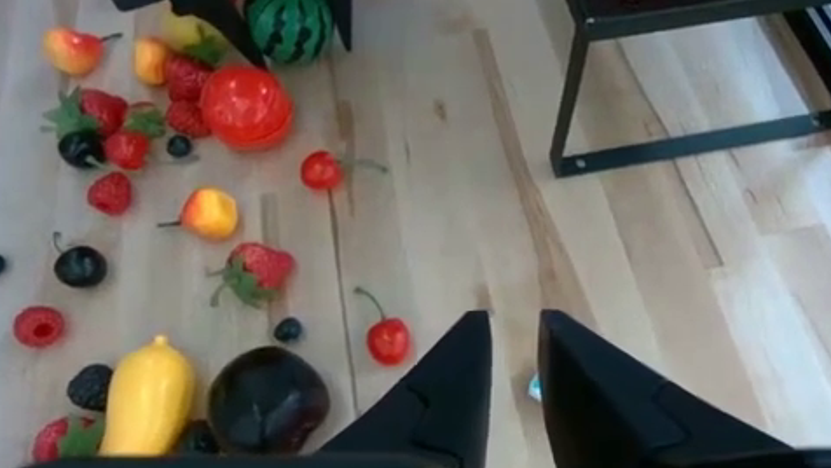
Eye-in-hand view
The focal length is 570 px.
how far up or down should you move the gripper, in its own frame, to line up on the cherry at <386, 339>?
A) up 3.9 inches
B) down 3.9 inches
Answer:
B) down 3.9 inches
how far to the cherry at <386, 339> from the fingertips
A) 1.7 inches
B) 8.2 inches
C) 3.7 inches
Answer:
B) 8.2 inches
